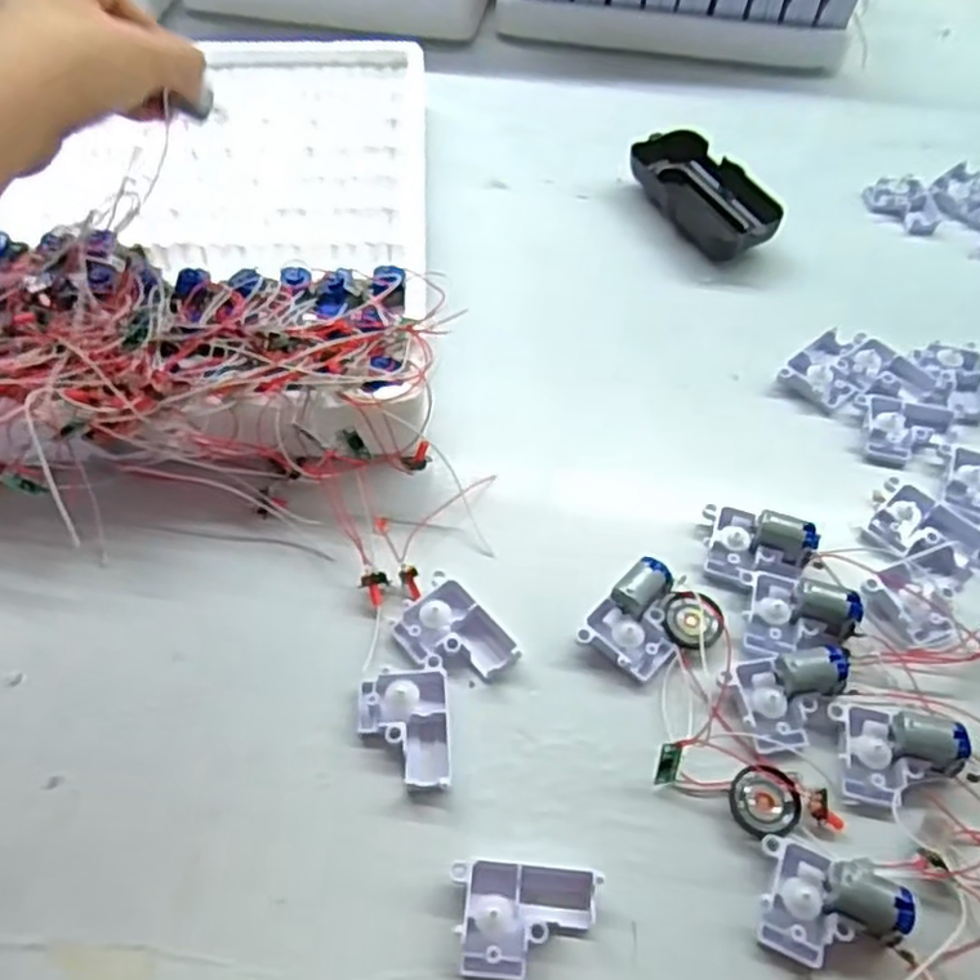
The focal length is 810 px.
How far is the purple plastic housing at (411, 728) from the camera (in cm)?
32.3
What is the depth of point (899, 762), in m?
0.308
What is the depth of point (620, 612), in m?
0.339
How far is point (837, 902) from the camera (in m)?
0.273
